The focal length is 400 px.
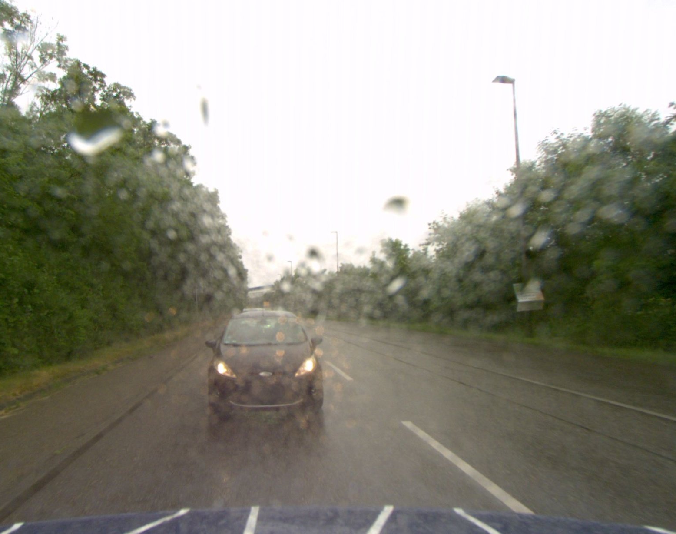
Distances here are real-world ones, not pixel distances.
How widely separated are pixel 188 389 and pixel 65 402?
7.65 ft

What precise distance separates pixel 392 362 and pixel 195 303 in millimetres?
24809

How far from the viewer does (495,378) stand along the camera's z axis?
9167 mm

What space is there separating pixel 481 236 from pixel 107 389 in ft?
68.7

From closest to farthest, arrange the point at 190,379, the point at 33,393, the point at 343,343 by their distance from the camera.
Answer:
1. the point at 33,393
2. the point at 190,379
3. the point at 343,343

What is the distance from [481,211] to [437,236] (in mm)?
2474

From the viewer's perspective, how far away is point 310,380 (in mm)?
5753

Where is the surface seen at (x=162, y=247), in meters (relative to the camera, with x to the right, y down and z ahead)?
(-10.75, -1.19, 22.67)

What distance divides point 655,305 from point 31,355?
15.4 m

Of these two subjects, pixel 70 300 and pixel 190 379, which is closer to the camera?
pixel 190 379

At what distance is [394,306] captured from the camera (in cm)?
3046

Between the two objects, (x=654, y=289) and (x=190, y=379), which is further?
(x=654, y=289)

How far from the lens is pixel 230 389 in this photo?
16.5ft

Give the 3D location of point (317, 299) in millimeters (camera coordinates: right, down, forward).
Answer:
(-3525, 4744, 57606)

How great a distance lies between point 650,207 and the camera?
488 inches

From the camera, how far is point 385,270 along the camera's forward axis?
110 ft

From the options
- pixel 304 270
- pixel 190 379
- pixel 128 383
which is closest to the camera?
pixel 128 383

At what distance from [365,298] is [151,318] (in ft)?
88.1

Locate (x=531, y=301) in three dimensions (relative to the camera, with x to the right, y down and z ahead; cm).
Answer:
(680, 138, 1627)

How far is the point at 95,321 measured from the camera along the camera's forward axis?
35.4ft

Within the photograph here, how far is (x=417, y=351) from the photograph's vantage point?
46.1 ft

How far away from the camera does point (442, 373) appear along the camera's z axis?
964cm

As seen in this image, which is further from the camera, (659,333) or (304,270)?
(304,270)
